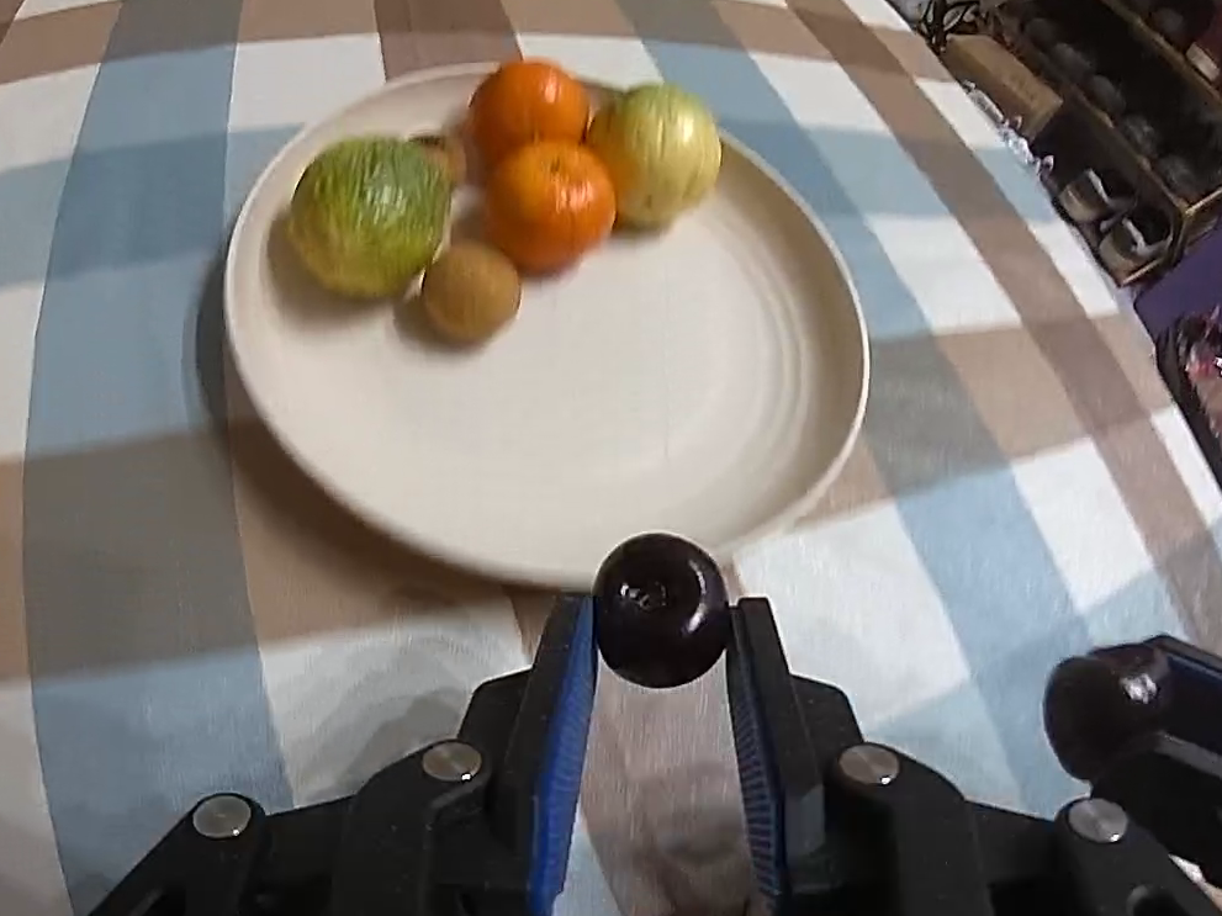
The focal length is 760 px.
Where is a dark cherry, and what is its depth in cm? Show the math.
Pixel: (662, 626)
Edge pixels: (660, 533), (665, 688)
Apparent span = √((665 - 660)² + (688 - 533)²) = 155 px
Actual span ≈ 2.6 cm
Depth = focal length × actual span / apparent span = 760 × 2.6 / 155 = 12.7 cm
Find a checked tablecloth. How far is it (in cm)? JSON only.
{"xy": [64, 451], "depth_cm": 18.4}
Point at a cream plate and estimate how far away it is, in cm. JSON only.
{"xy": [656, 439], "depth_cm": 25.4}
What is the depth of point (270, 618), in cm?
18.6
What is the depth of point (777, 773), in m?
0.077
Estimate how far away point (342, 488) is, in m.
0.186
